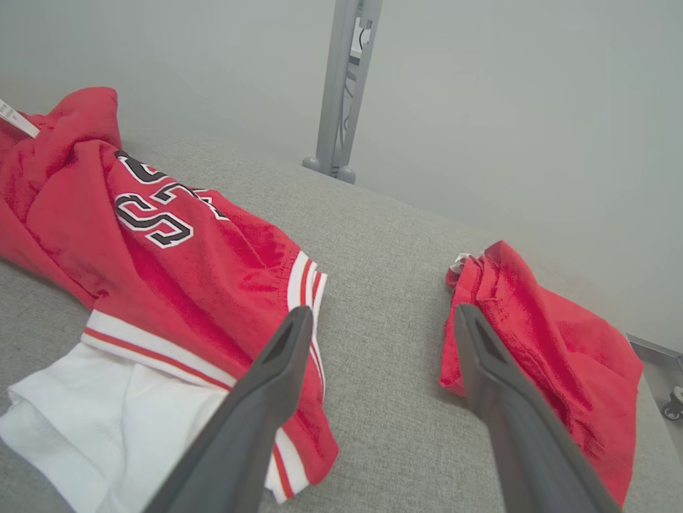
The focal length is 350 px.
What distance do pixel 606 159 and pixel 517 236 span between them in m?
0.21

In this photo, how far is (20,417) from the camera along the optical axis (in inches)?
6.45

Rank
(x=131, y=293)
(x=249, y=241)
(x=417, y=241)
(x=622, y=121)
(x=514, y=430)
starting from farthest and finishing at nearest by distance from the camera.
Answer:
(x=622, y=121) > (x=417, y=241) > (x=249, y=241) > (x=131, y=293) > (x=514, y=430)

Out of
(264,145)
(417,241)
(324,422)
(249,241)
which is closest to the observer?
(324,422)

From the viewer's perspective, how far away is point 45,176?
0.861 feet

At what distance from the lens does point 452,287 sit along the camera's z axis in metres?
0.31

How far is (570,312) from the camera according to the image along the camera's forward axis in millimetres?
264

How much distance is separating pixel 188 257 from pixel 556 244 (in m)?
0.75

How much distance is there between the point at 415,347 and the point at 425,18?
58.2cm

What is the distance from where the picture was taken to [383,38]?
0.63 m

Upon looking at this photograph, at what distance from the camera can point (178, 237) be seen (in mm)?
220

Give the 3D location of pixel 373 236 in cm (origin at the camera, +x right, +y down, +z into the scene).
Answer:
(3.2, -2.0, 35.4)

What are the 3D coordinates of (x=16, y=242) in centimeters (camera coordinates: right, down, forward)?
(-19.3, -0.8, 22.5)

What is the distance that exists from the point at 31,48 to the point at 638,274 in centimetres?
138.2

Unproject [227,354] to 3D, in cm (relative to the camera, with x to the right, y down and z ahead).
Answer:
(-6.0, 5.2, 18.8)

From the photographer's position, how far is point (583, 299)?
0.35 metres

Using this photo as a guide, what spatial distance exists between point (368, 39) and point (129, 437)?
0.68 m

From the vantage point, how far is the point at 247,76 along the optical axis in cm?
72.0

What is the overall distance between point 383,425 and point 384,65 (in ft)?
2.08

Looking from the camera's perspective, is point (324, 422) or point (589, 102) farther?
point (589, 102)

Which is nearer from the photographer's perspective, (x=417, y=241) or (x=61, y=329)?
(x=61, y=329)

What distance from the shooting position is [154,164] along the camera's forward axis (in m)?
0.37

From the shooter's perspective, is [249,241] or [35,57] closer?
[249,241]
